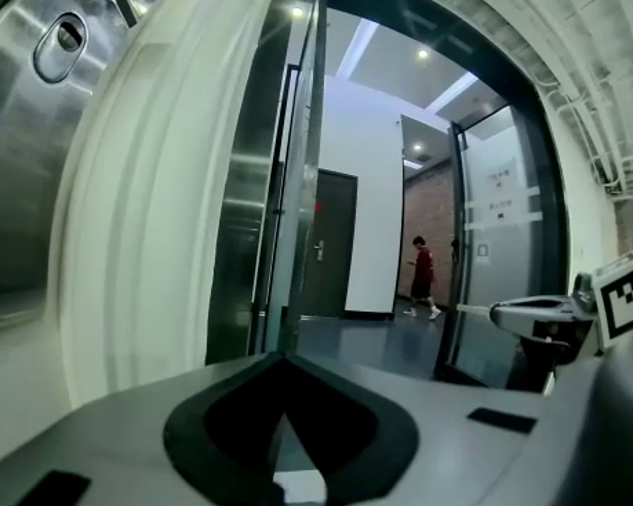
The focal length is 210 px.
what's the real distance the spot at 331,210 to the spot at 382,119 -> About 225.3 centimetres.
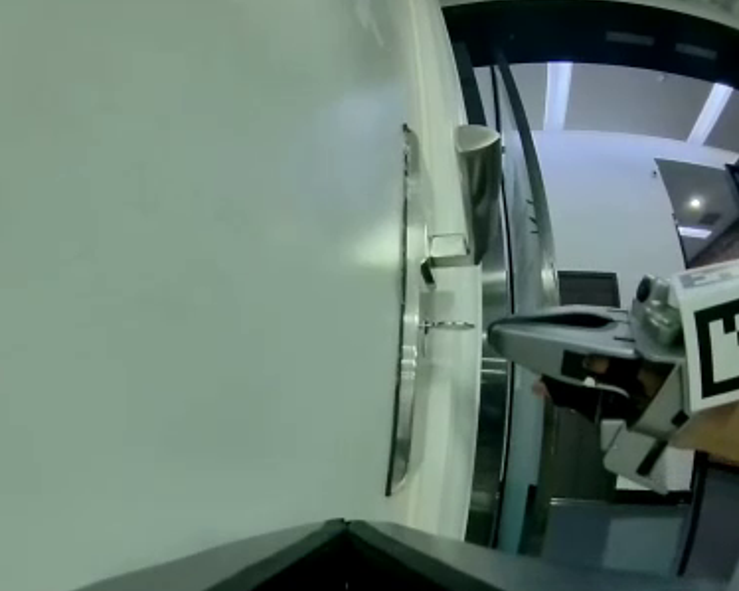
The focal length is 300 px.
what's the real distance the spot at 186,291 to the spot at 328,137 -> About 10.8 centimetres.
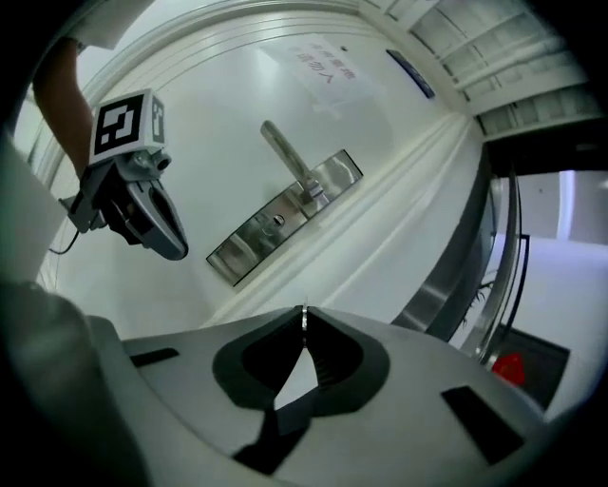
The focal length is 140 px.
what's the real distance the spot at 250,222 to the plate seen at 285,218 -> About 5.8 centimetres.
